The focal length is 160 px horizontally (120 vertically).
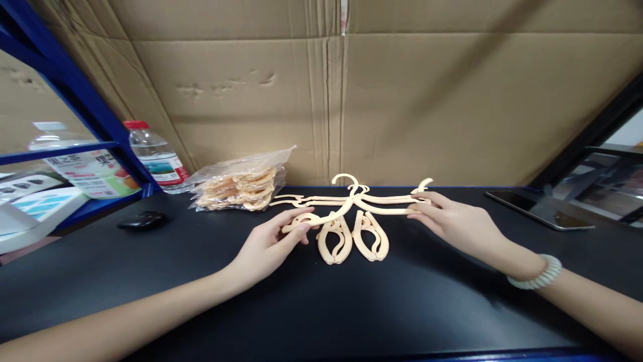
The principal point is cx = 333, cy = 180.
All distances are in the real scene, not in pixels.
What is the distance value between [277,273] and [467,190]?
560mm

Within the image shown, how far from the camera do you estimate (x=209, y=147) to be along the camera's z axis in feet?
1.437

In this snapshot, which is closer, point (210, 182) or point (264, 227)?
point (264, 227)

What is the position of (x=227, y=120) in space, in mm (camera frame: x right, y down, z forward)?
(-268, -200, 403)

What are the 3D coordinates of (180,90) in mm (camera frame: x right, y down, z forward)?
(-343, -270, 358)

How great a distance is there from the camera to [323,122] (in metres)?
0.394

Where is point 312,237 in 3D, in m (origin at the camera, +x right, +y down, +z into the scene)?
(-0.036, 0.132, 0.280)

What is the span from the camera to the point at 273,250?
0.630ft

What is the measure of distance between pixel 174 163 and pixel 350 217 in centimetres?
45.5

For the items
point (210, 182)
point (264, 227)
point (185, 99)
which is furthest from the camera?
point (185, 99)

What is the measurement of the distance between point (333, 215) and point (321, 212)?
0.394ft

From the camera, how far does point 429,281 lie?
0.702 feet

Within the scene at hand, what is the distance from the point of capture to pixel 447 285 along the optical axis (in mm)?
212

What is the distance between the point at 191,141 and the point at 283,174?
0.267 metres

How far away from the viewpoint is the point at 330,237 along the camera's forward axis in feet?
0.924

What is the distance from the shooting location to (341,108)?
36.3cm

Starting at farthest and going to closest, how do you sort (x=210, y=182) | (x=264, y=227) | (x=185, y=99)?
1. (x=185, y=99)
2. (x=210, y=182)
3. (x=264, y=227)

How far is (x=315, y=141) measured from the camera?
0.423 metres

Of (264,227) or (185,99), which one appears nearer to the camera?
(264,227)

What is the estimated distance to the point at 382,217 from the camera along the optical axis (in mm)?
333

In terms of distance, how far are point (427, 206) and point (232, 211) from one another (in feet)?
1.277

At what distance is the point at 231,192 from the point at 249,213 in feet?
0.270
